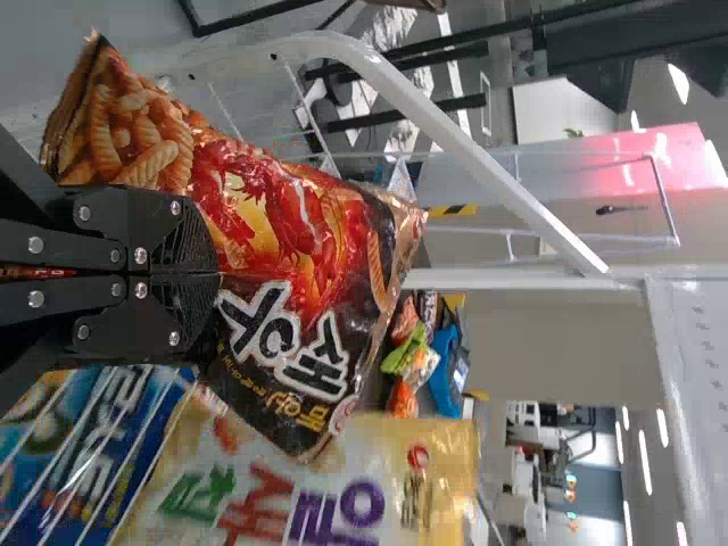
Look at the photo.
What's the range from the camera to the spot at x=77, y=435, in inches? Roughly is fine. 13 inches.
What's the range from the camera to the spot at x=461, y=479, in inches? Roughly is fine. 11 inches.
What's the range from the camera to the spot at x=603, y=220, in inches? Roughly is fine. 72 inches.
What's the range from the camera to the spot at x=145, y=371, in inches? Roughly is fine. 14 inches.
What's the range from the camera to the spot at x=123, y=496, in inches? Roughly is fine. 13 inches.
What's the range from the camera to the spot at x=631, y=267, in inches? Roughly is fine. 15 inches.
